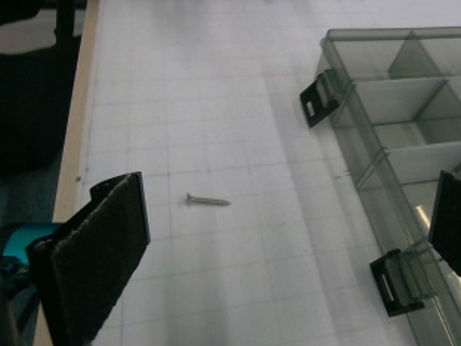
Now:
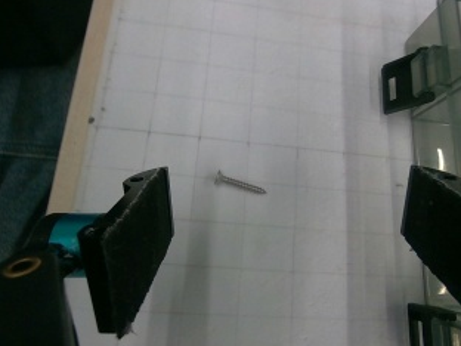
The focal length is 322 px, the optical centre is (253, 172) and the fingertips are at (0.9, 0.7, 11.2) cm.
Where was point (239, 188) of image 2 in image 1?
[207, 205]
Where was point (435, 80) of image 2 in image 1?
[333, 91]
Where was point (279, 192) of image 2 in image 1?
[241, 202]
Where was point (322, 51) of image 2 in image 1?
[253, 96]
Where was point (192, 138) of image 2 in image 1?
[163, 175]
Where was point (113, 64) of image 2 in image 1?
[91, 136]
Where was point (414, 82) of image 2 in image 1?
[322, 98]
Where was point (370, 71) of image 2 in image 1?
[292, 103]
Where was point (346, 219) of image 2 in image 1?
[301, 211]
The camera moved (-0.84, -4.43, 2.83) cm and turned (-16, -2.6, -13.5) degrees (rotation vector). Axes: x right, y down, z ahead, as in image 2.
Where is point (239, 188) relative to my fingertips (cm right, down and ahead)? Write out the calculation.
In image 1: (207, 205)
Lens distortion: small
With the camera's turn undone = (207, 205) rotated by (16, 2.6, 13.5) degrees = (225, 105)
Shift in y = 105 − 188 = -83 px
Pixels from centre = 105 − 172 = -67 px
Depth = (focal length × move down − pixels from centre × move ahead) ÷ shift = (322 × (-4.43) − (-67) × 2.83) ÷ (-83) = (-1426.46 − (-189.61)) ÷ (-83) = -1236.85 ÷ (-83) = 14.9 cm
Right of the camera = (x − centre x) × depth ÷ focal length = (239 − 253) × 14.9 ÷ 322 = -0.6 cm
Down from the camera = (y − centre y) × depth ÷ focal length = (188 − 172) × 14.9 ÷ 322 = 0.7 cm
Offset = (right, down, depth) − fingertips = (-0.6, 0.7, 14.9) − (0.9, 0.7, 11.2) = (-1.5, 0.0, 3.7) cm
Is that point where the fingertips would close? no
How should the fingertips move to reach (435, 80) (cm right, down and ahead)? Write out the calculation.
In image 1: (333, 91)
Lens distortion: small
With the camera's turn undone = (333, 91) rotated by (16, 2.6, 13.5) degrees = (389, 11)
Shift in y = 11 − 80 = -69 px
Pixels from centre = 11 − 172 = -161 px
Depth = (focal length × move down − pixels from centre × move ahead) ÷ shift = (322 × (-4.43) − (-161) × 2.83) ÷ (-69) = (-1426.46 − (-455.63)) ÷ (-69) = -970.83 ÷ (-69) = 14.1 cm
Right of the camera = (x − centre x) × depth ÷ focal length = (435 − 253) × 14.1 ÷ 322 = 8.0 cm
Down from the camera = (y − centre y) × depth ÷ focal length = (80 − 172) × 14.1 ÷ 322 = -4.0 cm
Offset = (right, down, depth) − fingertips = (8.0, -4.0, 14.1) − (0.9, 0.7, 11.2) = (7.1, -4.7, 2.9) cm
Is that point where the fingertips would close? no
